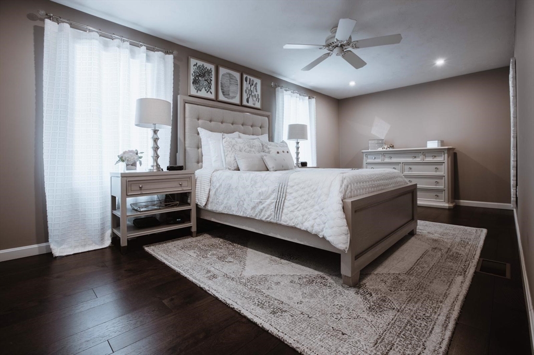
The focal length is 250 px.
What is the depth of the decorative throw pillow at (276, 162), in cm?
296.3
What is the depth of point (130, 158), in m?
2.562
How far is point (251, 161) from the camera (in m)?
2.891
